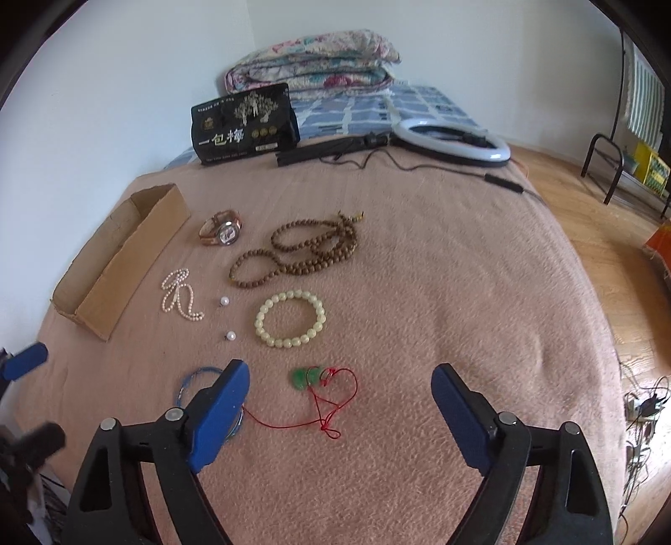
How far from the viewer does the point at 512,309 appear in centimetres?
20.5

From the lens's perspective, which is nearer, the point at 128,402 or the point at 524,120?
the point at 128,402

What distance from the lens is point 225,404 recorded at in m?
0.084

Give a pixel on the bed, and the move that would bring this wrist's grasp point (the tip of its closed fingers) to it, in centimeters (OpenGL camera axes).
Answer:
[420, 273], offset (7.9, 5.4, -11.3)

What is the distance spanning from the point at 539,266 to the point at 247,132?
0.560 metres

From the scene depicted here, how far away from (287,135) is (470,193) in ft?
1.189

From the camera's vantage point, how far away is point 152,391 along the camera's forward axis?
0.630ft

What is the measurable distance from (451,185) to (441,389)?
13.25 inches

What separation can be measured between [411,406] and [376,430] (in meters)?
0.031

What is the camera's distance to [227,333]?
0.724 ft

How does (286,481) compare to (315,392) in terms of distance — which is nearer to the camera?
(286,481)

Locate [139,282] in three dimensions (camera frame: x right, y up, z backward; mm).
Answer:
(-277, 12, -281)

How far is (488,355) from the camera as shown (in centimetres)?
18.5

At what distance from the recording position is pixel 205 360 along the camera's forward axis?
8.26 inches

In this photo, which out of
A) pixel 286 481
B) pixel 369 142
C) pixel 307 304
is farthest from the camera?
pixel 369 142

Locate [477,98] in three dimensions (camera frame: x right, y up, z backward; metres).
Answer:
(0.836, 1.155, -1.054)

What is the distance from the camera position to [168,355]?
0.707 ft

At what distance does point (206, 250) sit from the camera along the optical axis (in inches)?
11.97
